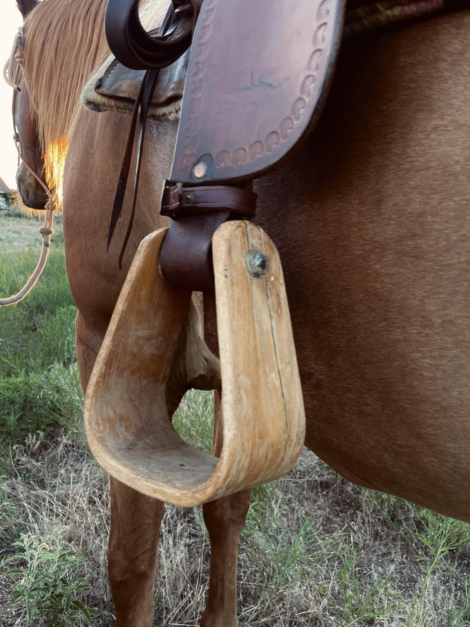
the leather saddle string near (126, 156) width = 1.3 cm
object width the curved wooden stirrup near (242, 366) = 13.5 cm
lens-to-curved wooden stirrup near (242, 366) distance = 36.7 cm
